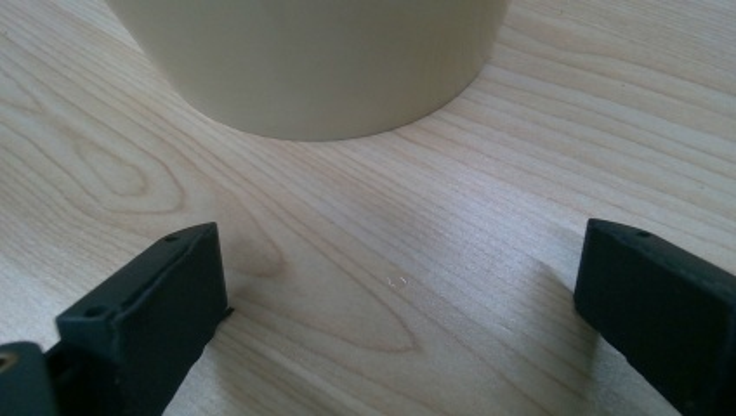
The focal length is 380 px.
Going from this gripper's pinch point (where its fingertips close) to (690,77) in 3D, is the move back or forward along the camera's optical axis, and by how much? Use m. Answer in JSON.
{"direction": "forward", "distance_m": 0.021}

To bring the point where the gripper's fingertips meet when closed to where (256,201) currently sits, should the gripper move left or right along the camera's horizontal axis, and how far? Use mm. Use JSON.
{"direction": "left", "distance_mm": 41}

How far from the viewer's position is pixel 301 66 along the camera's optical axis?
0.09 metres

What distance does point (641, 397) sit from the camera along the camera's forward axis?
3.40 inches

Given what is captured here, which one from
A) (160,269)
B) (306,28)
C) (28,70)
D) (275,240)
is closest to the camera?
(160,269)

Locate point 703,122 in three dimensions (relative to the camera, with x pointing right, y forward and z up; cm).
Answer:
(11.1, 12.4, 2.8)

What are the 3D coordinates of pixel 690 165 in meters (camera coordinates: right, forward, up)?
(0.100, 0.116, 0.013)

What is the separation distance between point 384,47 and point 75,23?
134 mm

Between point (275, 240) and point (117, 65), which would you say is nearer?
point (275, 240)

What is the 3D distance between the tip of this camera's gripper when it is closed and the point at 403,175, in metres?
0.02

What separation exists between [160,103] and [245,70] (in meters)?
0.05

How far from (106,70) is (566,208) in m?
0.16

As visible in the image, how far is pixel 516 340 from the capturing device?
92mm

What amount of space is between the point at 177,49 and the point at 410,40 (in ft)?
0.20

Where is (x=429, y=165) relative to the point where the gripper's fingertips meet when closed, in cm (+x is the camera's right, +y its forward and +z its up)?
(1.0, 0.4, 1.9)

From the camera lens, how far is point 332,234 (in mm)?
106

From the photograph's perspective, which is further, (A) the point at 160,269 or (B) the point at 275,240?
(B) the point at 275,240

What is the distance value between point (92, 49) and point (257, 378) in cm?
13.5

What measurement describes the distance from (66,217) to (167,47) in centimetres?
5.7

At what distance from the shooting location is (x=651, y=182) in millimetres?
113

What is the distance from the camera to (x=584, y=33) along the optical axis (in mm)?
144

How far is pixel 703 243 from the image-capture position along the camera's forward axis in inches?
4.10

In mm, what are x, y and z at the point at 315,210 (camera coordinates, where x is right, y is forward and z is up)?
(-15, 109, -1)

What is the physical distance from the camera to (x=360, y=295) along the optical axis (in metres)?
0.10

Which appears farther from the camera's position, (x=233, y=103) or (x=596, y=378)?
(x=233, y=103)

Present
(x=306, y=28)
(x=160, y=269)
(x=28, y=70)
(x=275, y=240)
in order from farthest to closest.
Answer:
(x=28, y=70)
(x=275, y=240)
(x=306, y=28)
(x=160, y=269)

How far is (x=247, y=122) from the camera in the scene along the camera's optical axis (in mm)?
116
